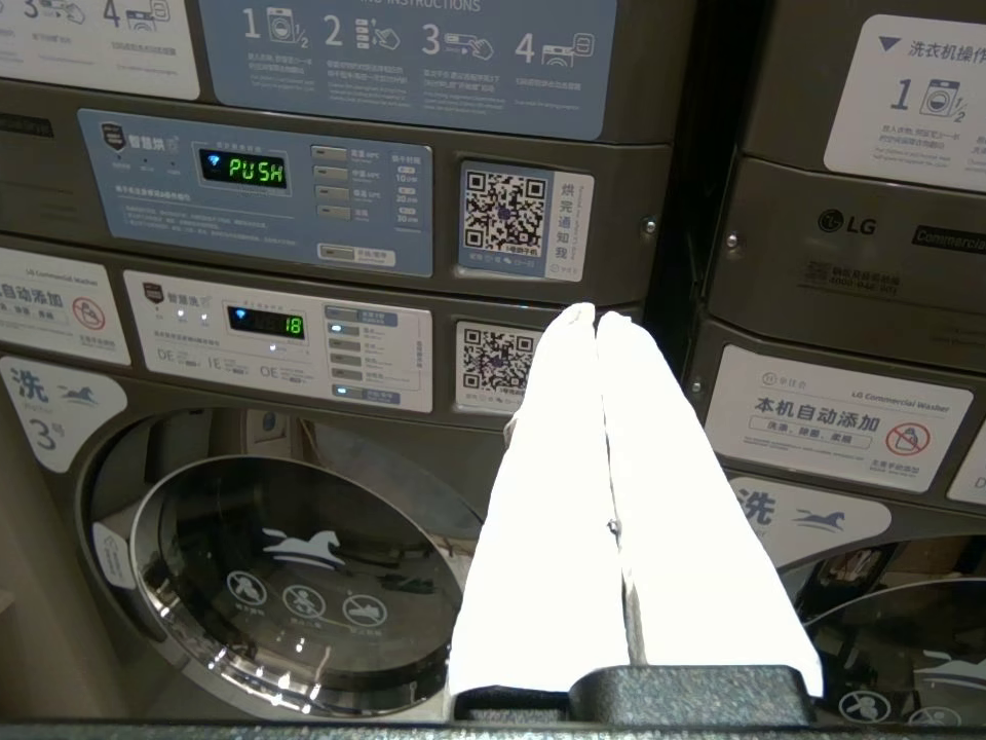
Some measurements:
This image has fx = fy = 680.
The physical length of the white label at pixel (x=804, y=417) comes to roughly 8 inches.
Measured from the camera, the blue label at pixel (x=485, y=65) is 18 inches away.
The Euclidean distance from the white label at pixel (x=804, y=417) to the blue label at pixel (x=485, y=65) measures 15 inches.
